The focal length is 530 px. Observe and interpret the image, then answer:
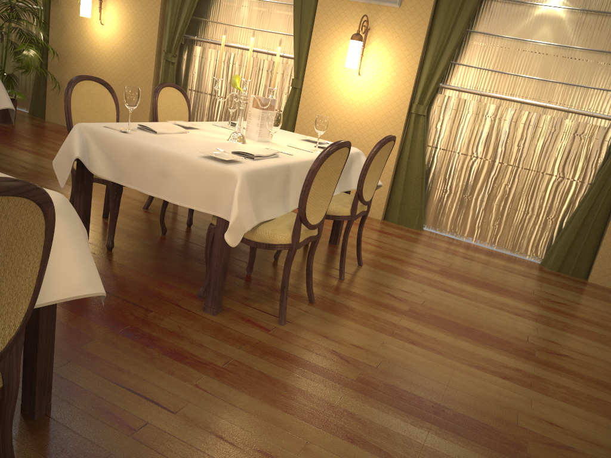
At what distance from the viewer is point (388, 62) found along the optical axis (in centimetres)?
481

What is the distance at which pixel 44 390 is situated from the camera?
1.73 meters

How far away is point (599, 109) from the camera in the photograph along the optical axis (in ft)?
14.4

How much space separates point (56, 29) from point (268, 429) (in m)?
6.20

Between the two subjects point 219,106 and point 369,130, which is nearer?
point 369,130

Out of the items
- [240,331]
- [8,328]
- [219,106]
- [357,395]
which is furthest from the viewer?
[219,106]

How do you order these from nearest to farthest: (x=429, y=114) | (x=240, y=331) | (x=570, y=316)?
(x=240, y=331) < (x=570, y=316) < (x=429, y=114)

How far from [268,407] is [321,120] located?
189cm

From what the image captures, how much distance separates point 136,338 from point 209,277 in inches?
18.1

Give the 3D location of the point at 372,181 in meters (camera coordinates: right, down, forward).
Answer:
(0.43, -0.31, 3.43)

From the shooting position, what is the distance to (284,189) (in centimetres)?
285

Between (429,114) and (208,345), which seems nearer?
(208,345)

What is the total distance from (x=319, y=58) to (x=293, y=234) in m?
3.00

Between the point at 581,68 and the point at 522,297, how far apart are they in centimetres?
207

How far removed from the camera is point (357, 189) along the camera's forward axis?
10.7ft

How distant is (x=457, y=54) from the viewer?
4.77 metres

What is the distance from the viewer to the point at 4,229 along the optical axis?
1.05 metres

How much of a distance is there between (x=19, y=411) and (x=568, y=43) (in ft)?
15.2

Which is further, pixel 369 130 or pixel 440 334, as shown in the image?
pixel 369 130

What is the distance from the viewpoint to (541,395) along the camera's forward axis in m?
2.50

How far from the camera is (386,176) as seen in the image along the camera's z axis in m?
5.02

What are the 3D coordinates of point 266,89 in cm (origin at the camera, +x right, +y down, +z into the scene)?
(-41, -147, 558)

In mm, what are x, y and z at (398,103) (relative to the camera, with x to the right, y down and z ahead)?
(849, -1150, 4844)
